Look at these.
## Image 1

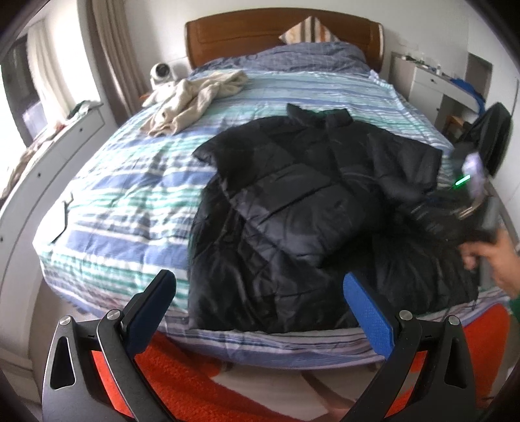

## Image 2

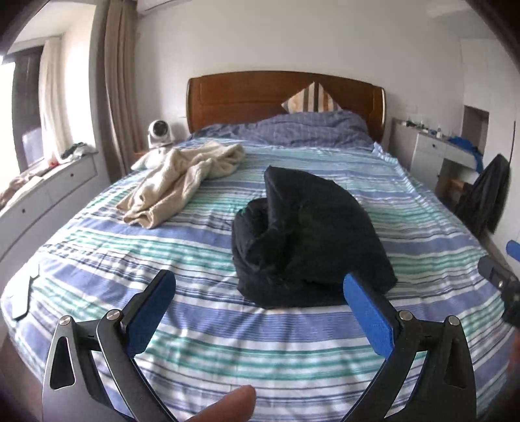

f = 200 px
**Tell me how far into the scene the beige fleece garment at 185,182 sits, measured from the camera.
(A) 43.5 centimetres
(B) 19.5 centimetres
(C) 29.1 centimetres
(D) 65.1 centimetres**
(D) 65.1 centimetres

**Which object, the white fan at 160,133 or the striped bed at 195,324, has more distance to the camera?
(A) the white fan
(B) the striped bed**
(A) the white fan

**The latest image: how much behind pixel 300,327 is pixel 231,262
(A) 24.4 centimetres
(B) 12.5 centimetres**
(B) 12.5 centimetres

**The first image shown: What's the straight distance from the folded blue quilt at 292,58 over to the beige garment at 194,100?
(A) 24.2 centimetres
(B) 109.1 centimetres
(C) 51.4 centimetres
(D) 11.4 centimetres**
(B) 109.1 centimetres

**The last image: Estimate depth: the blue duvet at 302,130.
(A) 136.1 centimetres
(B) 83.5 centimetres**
(A) 136.1 centimetres

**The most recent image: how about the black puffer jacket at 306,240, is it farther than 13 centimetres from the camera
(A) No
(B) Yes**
(B) Yes

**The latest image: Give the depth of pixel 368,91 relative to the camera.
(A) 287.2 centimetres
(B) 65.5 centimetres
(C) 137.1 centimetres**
(C) 137.1 centimetres

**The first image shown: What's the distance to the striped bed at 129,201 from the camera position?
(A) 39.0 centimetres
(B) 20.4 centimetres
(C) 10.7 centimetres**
(A) 39.0 centimetres

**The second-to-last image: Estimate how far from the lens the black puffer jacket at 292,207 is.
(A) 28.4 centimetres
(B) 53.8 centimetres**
(A) 28.4 centimetres

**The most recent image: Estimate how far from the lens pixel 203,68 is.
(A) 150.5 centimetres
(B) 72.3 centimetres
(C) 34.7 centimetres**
(A) 150.5 centimetres

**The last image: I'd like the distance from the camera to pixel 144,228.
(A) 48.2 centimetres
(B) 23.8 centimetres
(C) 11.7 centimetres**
(A) 48.2 centimetres

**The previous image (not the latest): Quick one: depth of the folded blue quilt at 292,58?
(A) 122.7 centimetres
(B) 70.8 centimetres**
(A) 122.7 centimetres

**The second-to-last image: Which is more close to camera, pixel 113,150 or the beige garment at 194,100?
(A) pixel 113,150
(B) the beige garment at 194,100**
(A) pixel 113,150

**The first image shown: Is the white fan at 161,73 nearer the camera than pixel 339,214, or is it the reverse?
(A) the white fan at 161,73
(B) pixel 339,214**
(B) pixel 339,214

